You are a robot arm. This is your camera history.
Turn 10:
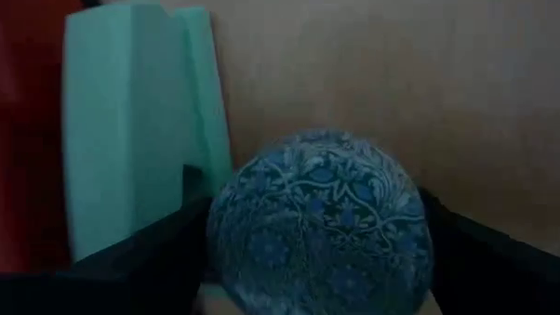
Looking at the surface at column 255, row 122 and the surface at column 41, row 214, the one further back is the surface at column 255, row 122.
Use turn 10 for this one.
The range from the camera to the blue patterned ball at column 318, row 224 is 7.2 centimeters.
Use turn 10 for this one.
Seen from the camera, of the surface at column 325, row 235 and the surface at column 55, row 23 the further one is the surface at column 55, row 23.
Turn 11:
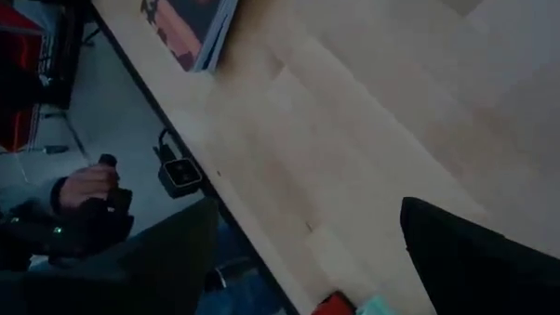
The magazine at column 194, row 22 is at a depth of 34.9 centimeters.
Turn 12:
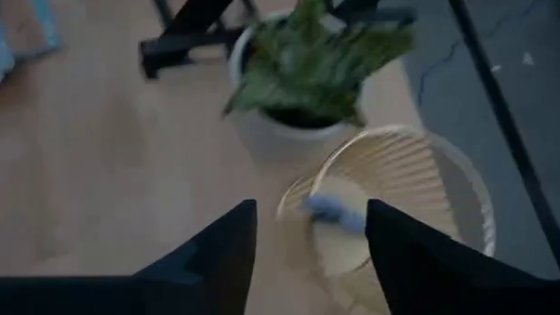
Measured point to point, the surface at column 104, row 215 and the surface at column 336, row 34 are 31.9 centimeters apart.
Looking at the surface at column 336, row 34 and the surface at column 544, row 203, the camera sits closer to the surface at column 336, row 34.
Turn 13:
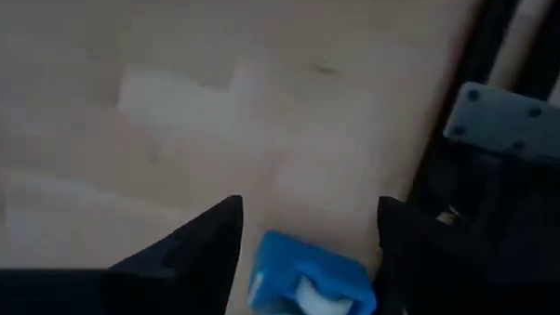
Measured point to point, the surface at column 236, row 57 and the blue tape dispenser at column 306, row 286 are 21.6 centimeters apart.
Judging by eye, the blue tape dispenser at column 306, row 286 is 26.8 centimeters from the camera.
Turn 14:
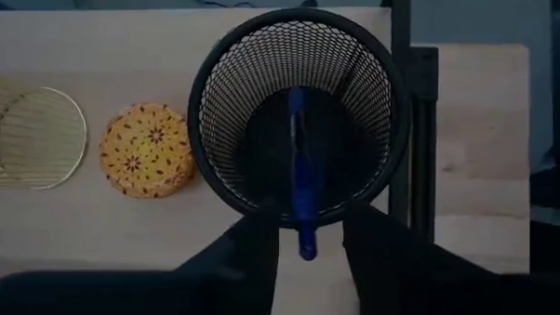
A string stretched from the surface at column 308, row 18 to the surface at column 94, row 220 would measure 21.1 centimeters.
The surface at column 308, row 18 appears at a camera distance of 12.2 centimeters.
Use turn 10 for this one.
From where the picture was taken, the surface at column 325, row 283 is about 7.4 centimeters away.
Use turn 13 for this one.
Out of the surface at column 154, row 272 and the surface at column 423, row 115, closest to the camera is the surface at column 154, row 272.
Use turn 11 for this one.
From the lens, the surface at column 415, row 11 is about 24.0 centimeters away.
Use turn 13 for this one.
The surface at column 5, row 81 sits 29.1 centimeters from the camera.
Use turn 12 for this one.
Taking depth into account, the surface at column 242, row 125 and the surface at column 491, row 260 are 33.4 centimeters apart.
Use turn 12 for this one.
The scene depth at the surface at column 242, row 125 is 37.8 centimeters.
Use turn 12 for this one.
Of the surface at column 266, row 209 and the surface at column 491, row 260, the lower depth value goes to the surface at column 491, row 260.
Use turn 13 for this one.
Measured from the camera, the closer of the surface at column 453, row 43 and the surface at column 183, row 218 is the surface at column 453, row 43.
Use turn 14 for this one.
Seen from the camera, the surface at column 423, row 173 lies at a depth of 33.3 centimeters.
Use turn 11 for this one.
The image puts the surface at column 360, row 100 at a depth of 27.9 centimeters.
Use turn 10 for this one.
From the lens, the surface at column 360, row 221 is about 7.1 centimeters away.
